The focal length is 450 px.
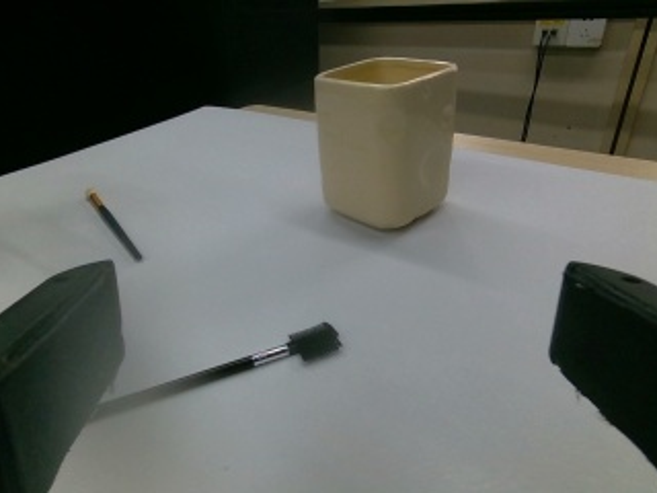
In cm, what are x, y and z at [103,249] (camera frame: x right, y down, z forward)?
(-18.2, 0.2, 34.8)

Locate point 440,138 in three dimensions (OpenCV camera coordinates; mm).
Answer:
(79, -77, 326)

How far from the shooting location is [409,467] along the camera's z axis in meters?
0.185

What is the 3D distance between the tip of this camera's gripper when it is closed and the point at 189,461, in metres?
0.132

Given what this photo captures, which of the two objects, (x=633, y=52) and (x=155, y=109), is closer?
(x=155, y=109)

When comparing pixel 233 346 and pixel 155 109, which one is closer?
pixel 233 346

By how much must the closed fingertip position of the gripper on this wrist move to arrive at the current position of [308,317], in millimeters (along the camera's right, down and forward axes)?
(-12, 36, 154)

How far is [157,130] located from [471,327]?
0.537m

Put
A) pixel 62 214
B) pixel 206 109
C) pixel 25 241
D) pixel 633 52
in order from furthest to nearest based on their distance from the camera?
pixel 633 52
pixel 206 109
pixel 62 214
pixel 25 241

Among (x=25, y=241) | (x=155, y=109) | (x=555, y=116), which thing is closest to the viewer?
(x=25, y=241)

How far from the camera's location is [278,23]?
124.0 centimetres

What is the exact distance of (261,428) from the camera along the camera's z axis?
0.204 m

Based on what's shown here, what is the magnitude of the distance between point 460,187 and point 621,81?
1157mm

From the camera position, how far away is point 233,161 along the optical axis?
496 mm

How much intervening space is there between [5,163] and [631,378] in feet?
3.029

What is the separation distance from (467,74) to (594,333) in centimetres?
154.6

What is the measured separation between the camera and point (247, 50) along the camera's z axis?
116.2 cm

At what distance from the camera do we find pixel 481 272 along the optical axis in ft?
0.968

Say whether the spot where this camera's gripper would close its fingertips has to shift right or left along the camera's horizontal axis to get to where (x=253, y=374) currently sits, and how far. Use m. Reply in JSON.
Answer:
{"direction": "left", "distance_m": 0.040}

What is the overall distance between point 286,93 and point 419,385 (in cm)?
125.6

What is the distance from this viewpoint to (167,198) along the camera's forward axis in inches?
16.67

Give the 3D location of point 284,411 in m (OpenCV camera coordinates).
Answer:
(-0.021, 0.078, 0.210)

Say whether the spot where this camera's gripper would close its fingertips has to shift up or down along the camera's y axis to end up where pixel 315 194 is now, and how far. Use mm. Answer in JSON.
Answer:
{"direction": "up", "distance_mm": 54}

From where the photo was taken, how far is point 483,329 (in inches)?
9.86

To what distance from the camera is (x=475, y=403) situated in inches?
8.26

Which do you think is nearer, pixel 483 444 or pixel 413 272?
pixel 483 444

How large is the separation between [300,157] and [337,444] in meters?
0.352
